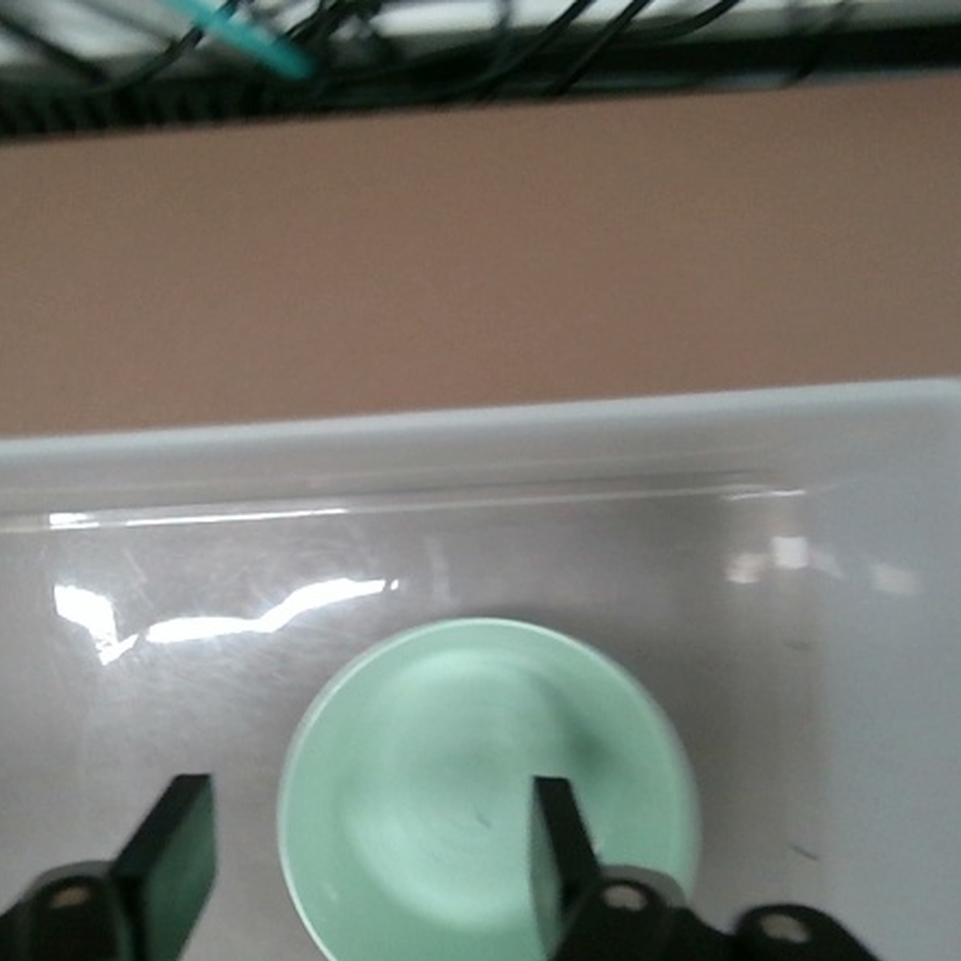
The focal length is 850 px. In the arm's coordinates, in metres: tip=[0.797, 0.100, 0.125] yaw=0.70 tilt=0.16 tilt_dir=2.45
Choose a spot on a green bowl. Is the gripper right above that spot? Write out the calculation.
Green bowl: pixel (422, 744)
Going straight down, the gripper lands at: (403, 740)
Gap right in the picture ≈ 0.007 m
Gap up in the picture ≈ -0.002 m
Picture right, in the arm's axes = (cos(yaw), sin(yaw)) = (cos(0.70), sin(0.70)) = (0.765, 0.644)
Picture up, in the arm's axes = (-sin(yaw), cos(yaw)) = (-0.644, 0.765)
Move = gap right * picture right + gap up * picture up = 0.007 * (0.765, 0.644) + (-0.002) * (-0.644, 0.765) = (0.007, 0.003) m
Goal = tip + move = (0.797, 0.100) + (0.007, 0.003) = (0.804, 0.103) m
Distance to move = sqrt(0.007^2 + 0.003^2) = 0.008 m
Lined up (within 0.02 m)? 0.008 < 0.02, so yes
